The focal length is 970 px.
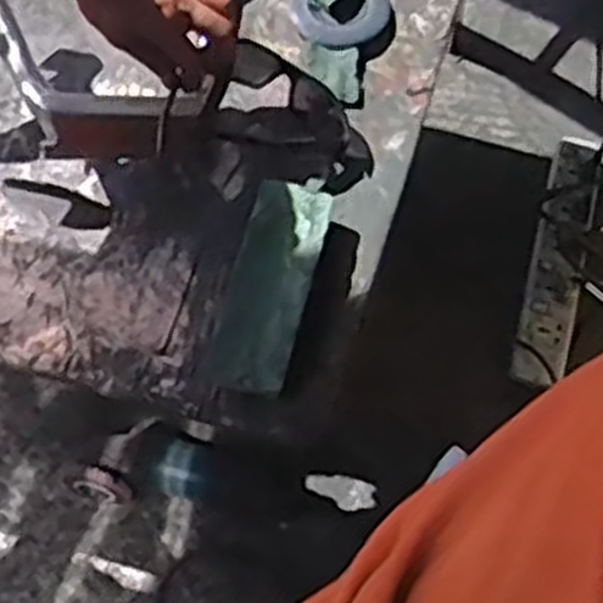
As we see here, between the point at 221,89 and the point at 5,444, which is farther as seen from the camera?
the point at 5,444

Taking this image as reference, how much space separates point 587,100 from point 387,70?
55.4 cm

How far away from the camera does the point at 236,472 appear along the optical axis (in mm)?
1131

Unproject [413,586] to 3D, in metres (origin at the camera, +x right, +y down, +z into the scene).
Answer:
(0.048, 0.123, 0.412)

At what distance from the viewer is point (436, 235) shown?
1.246 metres

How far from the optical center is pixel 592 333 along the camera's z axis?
45.08 inches

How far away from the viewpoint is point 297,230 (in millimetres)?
811

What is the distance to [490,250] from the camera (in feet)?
4.054

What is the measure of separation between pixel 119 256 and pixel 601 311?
0.589 m

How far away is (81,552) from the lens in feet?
3.712

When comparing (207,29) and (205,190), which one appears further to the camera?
(205,190)

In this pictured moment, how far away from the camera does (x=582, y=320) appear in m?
1.147

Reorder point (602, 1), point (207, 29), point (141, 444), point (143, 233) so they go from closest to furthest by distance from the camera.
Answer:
point (207, 29) < point (143, 233) < point (141, 444) < point (602, 1)

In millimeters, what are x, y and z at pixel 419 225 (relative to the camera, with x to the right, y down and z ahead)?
(154, -98, 1256)

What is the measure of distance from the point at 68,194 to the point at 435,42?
1.216 feet

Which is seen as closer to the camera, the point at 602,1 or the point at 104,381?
the point at 104,381

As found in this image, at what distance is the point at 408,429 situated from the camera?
1.181 meters

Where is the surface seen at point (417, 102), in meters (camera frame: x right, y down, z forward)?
(0.108, -0.185, 0.902)

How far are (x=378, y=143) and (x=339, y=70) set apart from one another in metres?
0.080

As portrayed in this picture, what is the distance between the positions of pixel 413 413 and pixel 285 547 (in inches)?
8.87

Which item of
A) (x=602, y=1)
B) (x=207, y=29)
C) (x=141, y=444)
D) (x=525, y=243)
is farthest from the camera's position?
(x=602, y=1)

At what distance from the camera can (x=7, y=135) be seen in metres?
0.891

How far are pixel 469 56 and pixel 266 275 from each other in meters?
0.740
